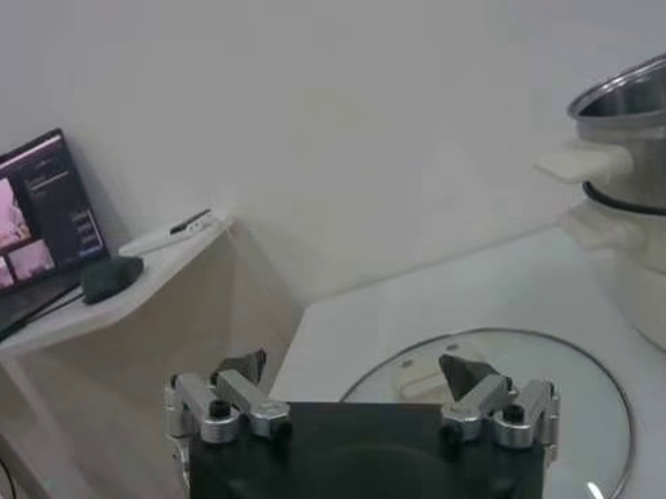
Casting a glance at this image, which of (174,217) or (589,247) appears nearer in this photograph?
(589,247)

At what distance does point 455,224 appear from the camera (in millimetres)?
732

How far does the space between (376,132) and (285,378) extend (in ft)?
1.306

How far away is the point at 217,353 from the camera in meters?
0.913

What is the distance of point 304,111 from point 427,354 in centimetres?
42.1

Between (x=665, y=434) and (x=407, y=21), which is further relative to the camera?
(x=407, y=21)

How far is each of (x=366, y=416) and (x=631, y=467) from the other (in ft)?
0.912

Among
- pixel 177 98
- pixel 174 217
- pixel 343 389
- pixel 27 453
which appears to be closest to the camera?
pixel 343 389

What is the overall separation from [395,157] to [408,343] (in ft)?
0.986

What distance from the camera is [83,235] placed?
0.824 m

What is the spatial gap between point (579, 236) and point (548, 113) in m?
0.351

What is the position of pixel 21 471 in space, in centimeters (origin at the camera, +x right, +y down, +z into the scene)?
(-77.1, 54.7, 109.5)

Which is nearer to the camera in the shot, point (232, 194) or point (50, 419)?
point (232, 194)

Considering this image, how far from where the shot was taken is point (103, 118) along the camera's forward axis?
778mm

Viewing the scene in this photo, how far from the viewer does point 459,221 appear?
73.0 cm

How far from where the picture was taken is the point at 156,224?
832mm

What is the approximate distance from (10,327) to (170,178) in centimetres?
33.9

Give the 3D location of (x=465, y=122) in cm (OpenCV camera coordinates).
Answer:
(20.2, -19.2, 67.6)

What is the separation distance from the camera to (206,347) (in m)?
0.913

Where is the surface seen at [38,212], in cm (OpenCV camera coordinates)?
(-55.2, -7.0, 83.4)

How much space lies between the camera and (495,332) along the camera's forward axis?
1.712 feet

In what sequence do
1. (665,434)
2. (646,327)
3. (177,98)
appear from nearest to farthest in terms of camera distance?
(665,434) < (646,327) < (177,98)

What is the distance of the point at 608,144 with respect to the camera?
1.077 ft
